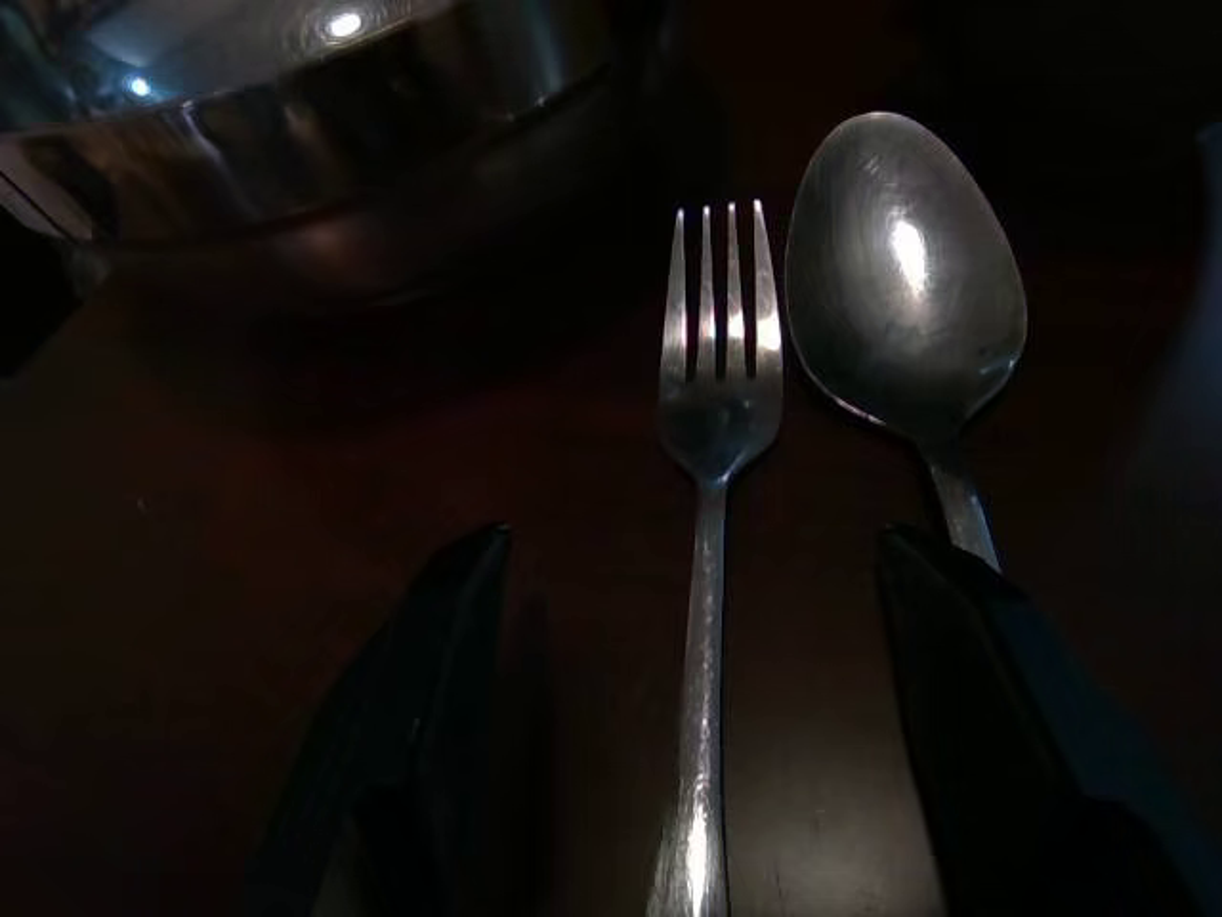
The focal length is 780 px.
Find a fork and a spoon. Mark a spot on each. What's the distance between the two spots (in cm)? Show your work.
Fork: pixel (713, 411), depth ≈ 12.2 cm
Spoon: pixel (904, 279), depth ≈ 13.1 cm
Offset in the image plane ≈ 4.0 cm
Depth offset = 13.1 - 12.2 = 0.9 cm
Straight-line distance = √(offset in the image plane² + depth offset²) = √(4.0² + 0.9²) = 4.1 cm
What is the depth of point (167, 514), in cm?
15.0
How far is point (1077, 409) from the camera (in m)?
0.124
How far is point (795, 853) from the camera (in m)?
0.094
